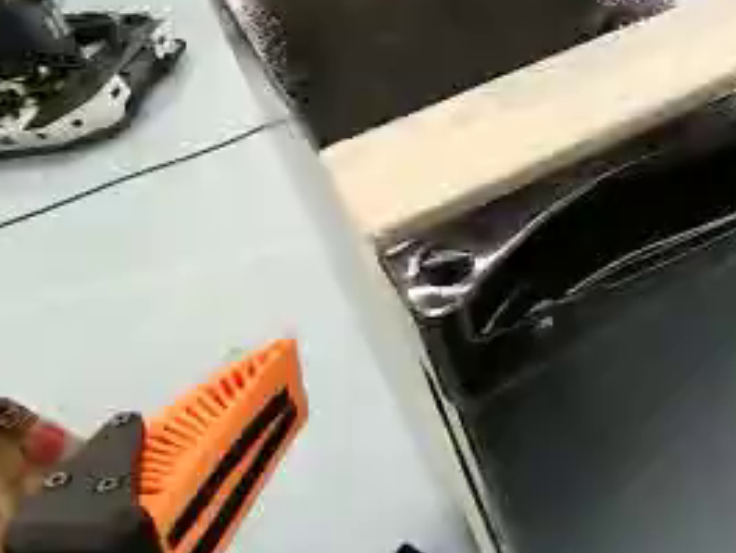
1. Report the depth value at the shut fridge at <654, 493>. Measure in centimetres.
24.9
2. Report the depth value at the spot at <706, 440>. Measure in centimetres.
24.0
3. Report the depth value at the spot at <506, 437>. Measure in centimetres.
18.8
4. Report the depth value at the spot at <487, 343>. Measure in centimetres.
16.0
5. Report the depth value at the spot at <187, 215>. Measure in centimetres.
163.5
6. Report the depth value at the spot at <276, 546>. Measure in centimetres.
99.2
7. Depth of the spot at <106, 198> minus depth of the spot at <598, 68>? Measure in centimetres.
157.9
